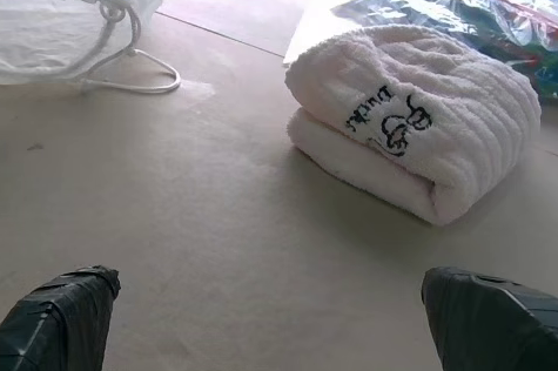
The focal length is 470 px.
From the image, the width of the white terry towel is estimated at 12.8 centimetres.
The distance from the camera to the white terry towel comes out to 22.3 centimetres.
